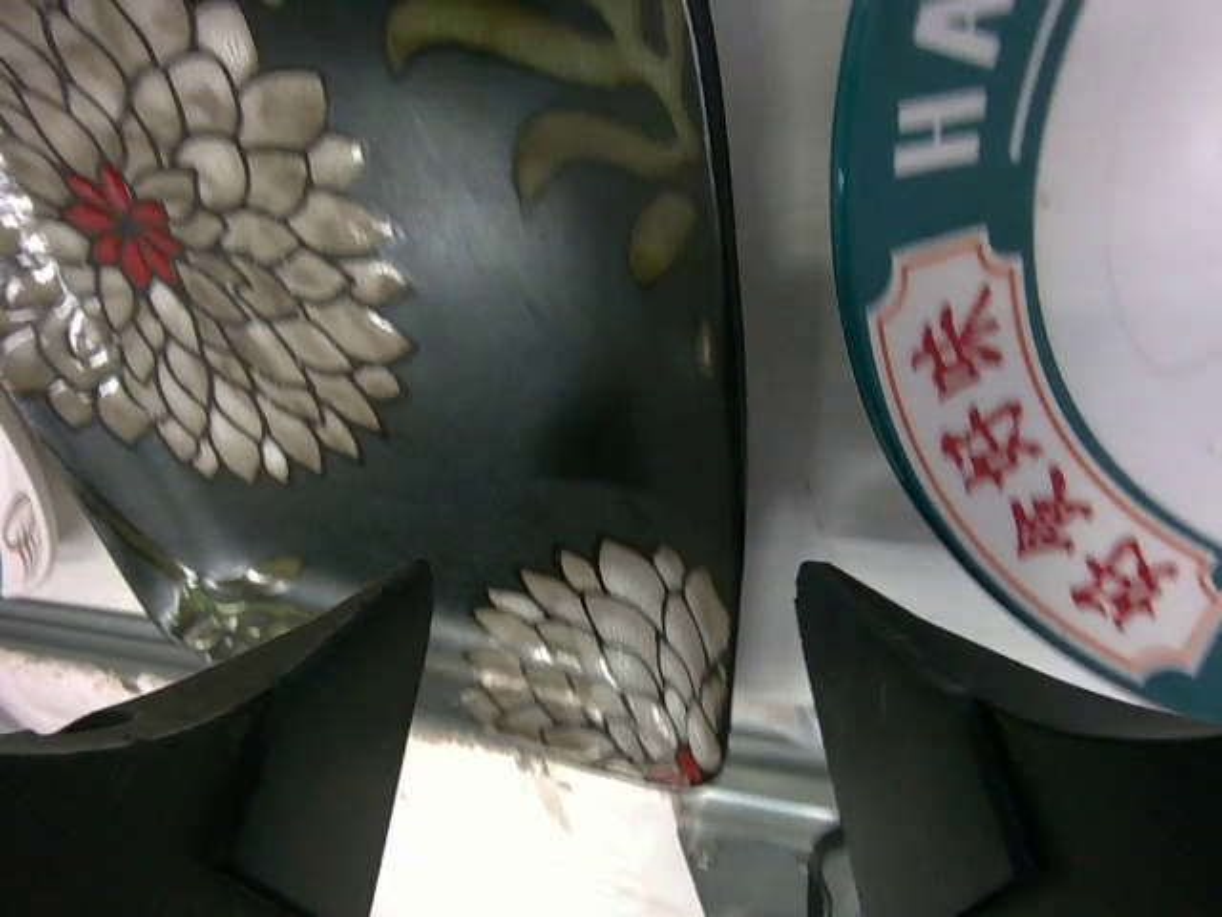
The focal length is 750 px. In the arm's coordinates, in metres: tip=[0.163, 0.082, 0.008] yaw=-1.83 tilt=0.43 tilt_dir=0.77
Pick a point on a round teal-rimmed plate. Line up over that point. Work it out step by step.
Round teal-rimmed plate: at (1028, 151)
Spot straight below the gripper: (638, 530)
Error right in the image ≈ 0.053 m
Error up in the image ≈ 0.081 m
Image right, in the arm's axes = (cos(yaw), sin(yaw)) = (cos(-1.83), sin(-1.83)) = (-0.256, -0.967)
Image up, in the arm's axes = (-sin(yaw), cos(yaw)) = (0.967, -0.256)
Move = error right * image right + error up * image up = 0.053 * (-0.256, -0.967) + 0.081 * (0.967, -0.256) = (0.065, -0.072) m
Goal = tip + move = (0.163, 0.082) + (0.065, -0.072) = (0.228, 0.010) m
Distance to move = sqrt(0.065^2 + (-0.072)^2) = 0.097 m
Lined up before moving (within 0.02 m)? 0.097 >= 0.02, so no
